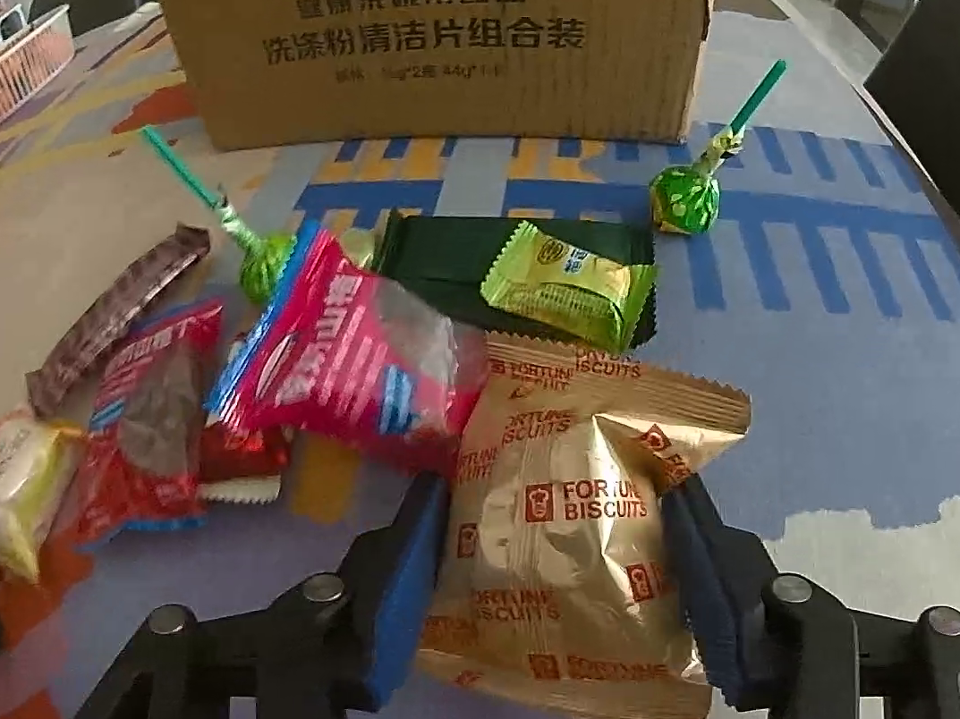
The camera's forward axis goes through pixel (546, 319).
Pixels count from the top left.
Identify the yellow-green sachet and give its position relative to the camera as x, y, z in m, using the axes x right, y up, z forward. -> -0.004, 0.015, 0.149
